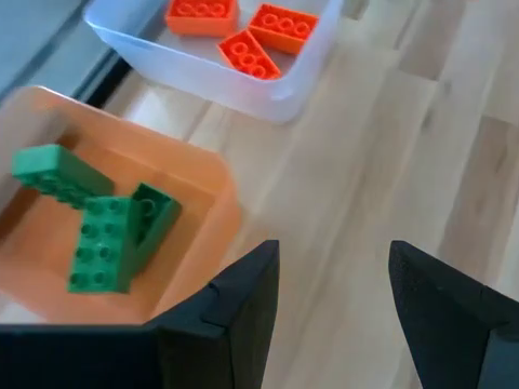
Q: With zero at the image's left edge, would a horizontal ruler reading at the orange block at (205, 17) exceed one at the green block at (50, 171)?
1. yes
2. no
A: 1.
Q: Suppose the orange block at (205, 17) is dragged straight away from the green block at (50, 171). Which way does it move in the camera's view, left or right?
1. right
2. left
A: 1.
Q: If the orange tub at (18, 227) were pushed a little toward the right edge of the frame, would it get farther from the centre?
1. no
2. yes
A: 1.
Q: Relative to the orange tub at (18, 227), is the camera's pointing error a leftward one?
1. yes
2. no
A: 2.
